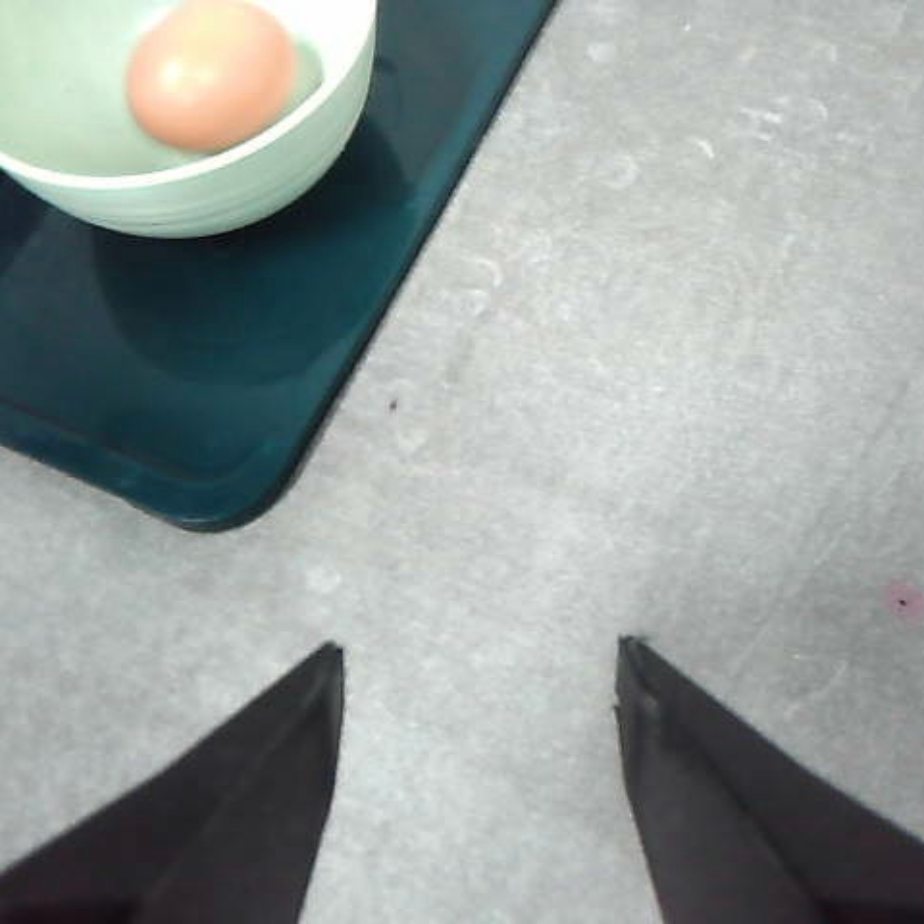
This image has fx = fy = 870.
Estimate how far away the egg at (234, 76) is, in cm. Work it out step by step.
Actual size ≈ 5.3 cm
Edge pixels: (128, 76), (295, 76)
Apparent size = 295 - 128 = 167 px
Depth = focal length × actual size / apparent size = 870 × 5.3 / 167 = 27.6 cm
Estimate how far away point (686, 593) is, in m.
0.246
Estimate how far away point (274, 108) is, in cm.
29.4
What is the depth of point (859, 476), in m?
0.257
